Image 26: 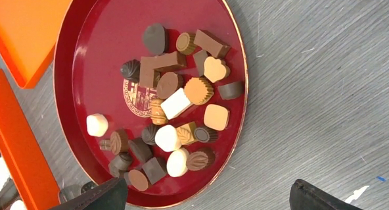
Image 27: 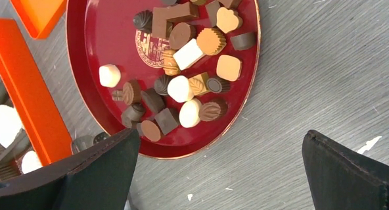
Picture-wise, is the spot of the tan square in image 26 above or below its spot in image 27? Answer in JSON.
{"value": "below"}
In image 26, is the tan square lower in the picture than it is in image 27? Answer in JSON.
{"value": "yes"}
